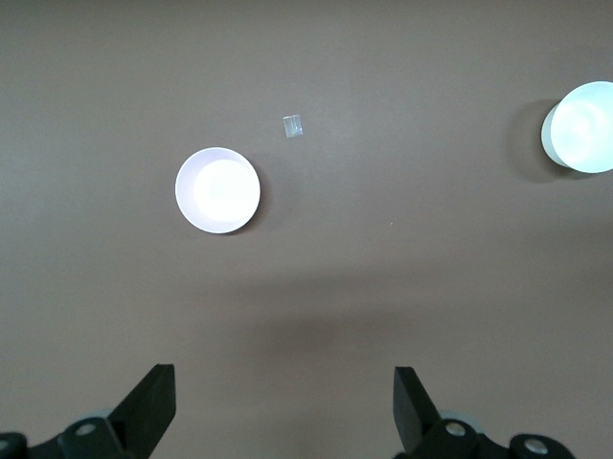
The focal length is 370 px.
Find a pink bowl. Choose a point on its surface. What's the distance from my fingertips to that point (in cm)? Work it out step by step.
Where the fingertips would meet: pixel (286, 373), depth ≈ 16.4 cm
Pink bowl: pixel (217, 190), depth ≈ 55.2 cm
Forward = object depth - fingertip depth = 55.2 - 16.4 = 38.8 cm
Right of the fingertips ≈ -12.6 cm
Down from the fingertips ≈ -12.6 cm
Distance = √(forward² + right² + down²) = √(38.8² + (-12.6)² + (-12.6)²) = 42.7 cm
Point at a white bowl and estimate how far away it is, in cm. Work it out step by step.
Location: (581, 126)
Edges: (576, 88), (576, 170)
Size in the image = 170 - 88 = 82 px
Real size ≈ 11.0 cm
Depth = focal length × real size / size in the image = 370 × 11.0 / 82 = 49.6 cm
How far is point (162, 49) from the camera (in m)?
0.530
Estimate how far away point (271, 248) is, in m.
0.563
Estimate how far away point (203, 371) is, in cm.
59.3
